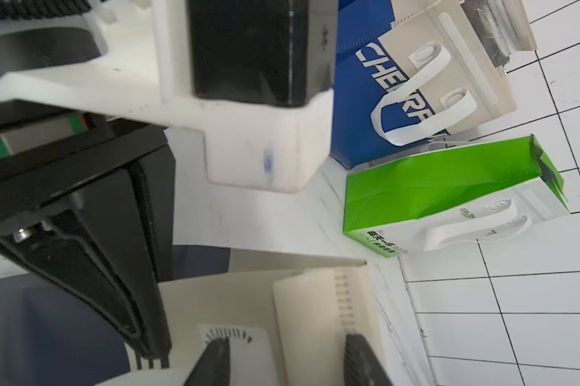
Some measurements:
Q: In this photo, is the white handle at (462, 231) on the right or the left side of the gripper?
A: right
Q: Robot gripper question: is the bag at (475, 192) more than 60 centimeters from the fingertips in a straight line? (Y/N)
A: N
